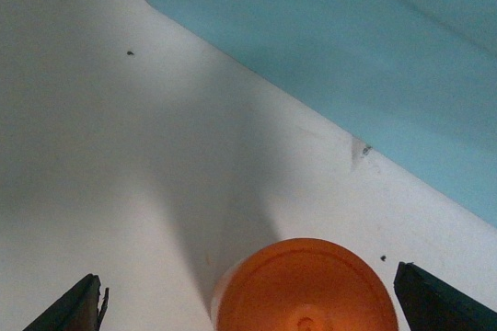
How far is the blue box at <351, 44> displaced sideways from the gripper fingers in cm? right: 4.4 cm
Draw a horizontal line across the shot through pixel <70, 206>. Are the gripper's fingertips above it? no
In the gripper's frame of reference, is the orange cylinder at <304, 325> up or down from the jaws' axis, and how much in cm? down: 0.4 cm
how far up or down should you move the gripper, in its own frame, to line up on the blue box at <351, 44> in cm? up: 5.2 cm
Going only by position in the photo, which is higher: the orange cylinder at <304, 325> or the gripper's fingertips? the gripper's fingertips
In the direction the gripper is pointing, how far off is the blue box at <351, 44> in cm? 6.3 cm
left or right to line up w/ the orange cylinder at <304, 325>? right
